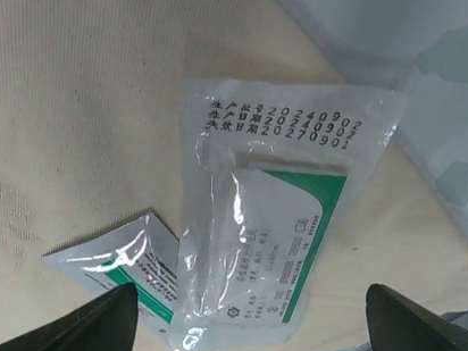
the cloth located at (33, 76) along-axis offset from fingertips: 0.020 metres
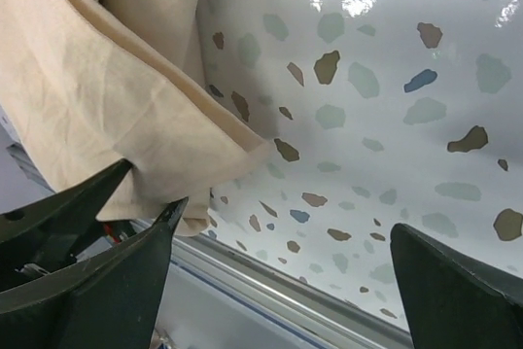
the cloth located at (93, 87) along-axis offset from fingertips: 0.075 metres
